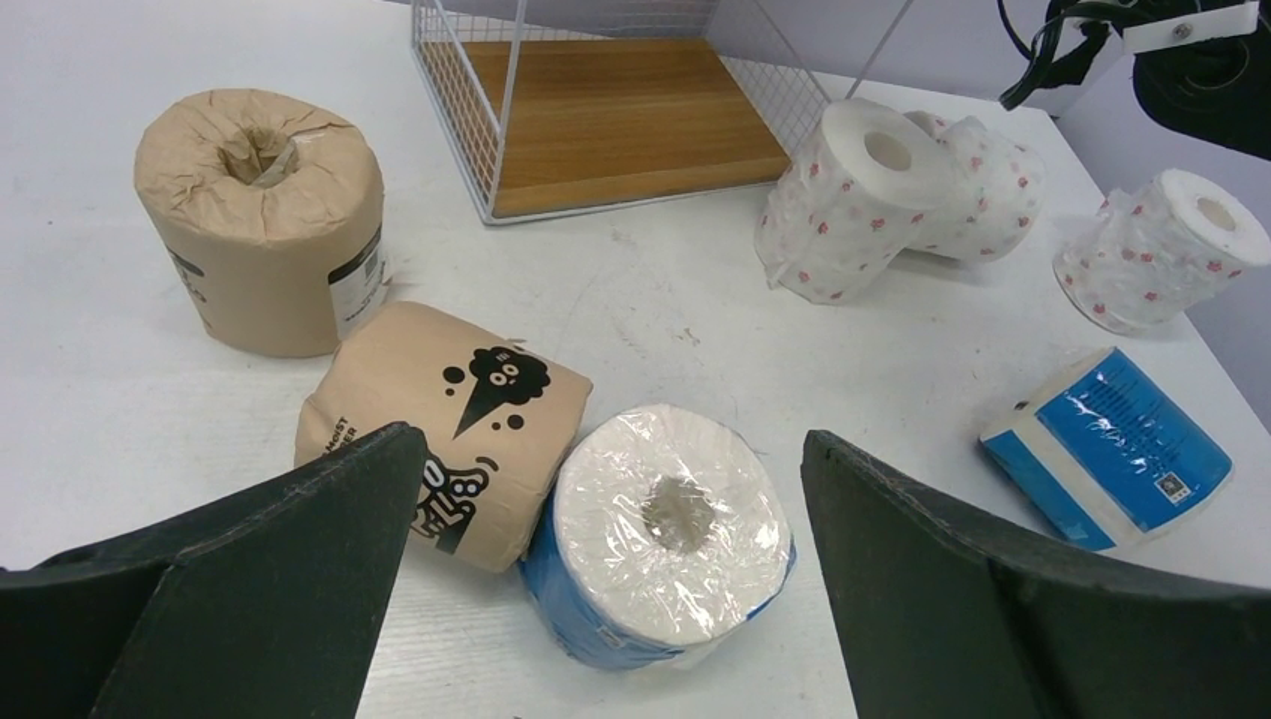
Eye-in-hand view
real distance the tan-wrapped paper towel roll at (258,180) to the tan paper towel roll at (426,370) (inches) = 5.2
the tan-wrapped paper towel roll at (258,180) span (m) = 0.141
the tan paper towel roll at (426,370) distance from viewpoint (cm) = 29.8
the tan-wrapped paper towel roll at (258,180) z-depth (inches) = 12.6
